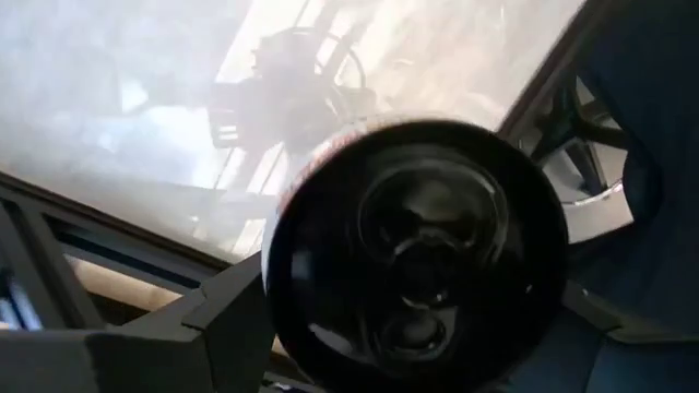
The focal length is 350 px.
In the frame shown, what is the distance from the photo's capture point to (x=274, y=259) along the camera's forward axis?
0.067 metres

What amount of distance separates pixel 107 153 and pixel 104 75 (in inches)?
1.61

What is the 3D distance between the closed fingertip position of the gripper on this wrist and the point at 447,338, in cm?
4.0

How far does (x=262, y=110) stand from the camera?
0.652ft

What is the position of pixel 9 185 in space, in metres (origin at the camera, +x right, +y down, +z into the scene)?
(-0.180, -0.008, 0.183)

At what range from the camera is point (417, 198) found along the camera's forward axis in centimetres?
6.7

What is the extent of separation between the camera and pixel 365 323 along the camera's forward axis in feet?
0.229

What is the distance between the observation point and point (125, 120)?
188 millimetres

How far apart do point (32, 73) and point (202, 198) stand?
3.92 inches

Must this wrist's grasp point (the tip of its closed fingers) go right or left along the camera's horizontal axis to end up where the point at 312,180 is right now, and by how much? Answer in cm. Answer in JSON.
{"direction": "left", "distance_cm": 1.7}

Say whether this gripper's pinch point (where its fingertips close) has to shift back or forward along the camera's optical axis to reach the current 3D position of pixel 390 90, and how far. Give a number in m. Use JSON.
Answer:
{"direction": "forward", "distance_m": 0.097}

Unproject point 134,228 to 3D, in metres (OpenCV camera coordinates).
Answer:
(-0.130, 0.017, 0.209)

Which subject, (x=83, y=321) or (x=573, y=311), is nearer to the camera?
(x=573, y=311)

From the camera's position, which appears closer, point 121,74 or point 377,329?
point 377,329

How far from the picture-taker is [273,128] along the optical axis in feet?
0.668

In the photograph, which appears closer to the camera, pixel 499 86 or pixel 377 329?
pixel 377 329

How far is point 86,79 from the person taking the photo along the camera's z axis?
0.178 metres

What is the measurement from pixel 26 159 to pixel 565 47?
314 mm

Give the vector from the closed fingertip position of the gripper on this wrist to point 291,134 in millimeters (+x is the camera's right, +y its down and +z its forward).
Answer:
(-46, -57, 97)

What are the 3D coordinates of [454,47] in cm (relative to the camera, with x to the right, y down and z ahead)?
(6.0, -8.8, 20.4)

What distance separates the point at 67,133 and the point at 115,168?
28 mm

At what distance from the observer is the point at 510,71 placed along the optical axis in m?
0.215

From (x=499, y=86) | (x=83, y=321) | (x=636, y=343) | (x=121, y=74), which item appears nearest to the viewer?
(x=636, y=343)

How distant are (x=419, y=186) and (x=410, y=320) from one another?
0.027 meters

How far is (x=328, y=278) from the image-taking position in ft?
0.226

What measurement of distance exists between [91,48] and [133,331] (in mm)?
178

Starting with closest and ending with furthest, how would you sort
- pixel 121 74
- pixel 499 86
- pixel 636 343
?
pixel 636 343 → pixel 121 74 → pixel 499 86
